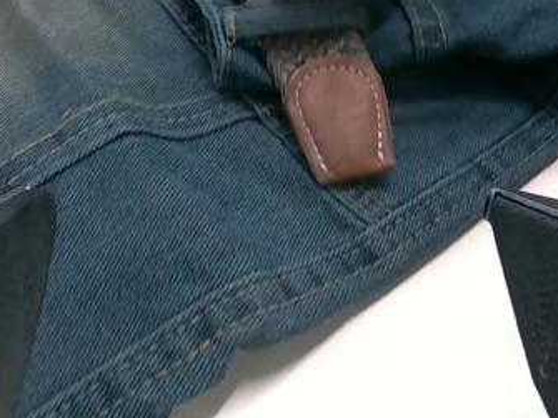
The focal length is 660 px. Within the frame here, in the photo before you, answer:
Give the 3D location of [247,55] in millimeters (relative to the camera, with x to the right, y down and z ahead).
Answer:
(-9, -44, 188)

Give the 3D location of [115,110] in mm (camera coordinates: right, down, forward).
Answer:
(-46, -28, 181)

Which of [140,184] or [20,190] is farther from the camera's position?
[140,184]

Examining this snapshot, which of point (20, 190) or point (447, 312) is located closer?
point (20, 190)

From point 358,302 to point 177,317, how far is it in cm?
5.0

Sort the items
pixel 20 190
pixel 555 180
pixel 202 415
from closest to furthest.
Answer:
pixel 20 190
pixel 202 415
pixel 555 180

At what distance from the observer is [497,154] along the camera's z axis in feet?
0.662

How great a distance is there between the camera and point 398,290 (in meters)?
0.182

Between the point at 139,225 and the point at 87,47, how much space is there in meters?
0.062

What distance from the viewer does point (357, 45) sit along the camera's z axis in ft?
0.625

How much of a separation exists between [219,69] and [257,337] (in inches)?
3.12

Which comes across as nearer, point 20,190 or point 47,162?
point 20,190

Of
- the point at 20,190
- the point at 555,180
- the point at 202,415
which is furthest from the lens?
the point at 555,180

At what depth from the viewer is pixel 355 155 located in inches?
7.13

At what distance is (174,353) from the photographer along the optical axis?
0.149 m

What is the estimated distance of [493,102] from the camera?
0.689 feet

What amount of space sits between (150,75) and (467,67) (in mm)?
100

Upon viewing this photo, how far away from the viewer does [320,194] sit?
18.2 centimetres

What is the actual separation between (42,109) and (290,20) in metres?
0.074

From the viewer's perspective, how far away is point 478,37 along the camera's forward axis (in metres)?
0.194

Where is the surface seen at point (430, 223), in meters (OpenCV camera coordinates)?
(0.042, 0.004, 0.186)

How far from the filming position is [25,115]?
17.5 centimetres

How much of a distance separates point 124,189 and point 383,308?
2.99 inches
